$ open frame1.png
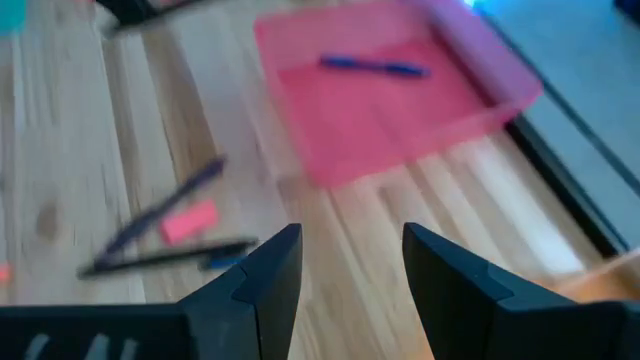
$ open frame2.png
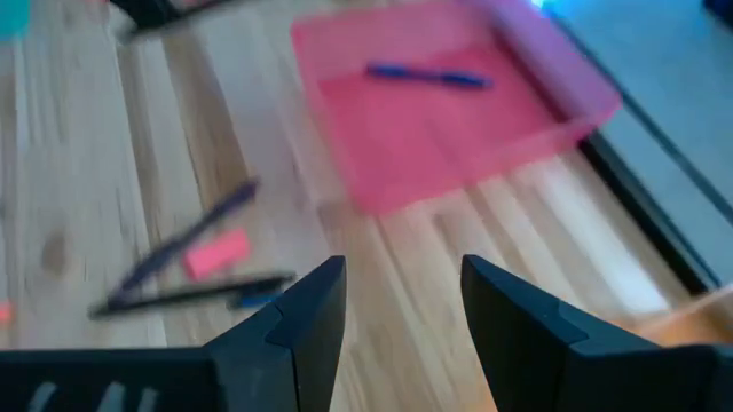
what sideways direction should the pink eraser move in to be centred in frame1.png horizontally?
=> right
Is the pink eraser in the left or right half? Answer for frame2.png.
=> left
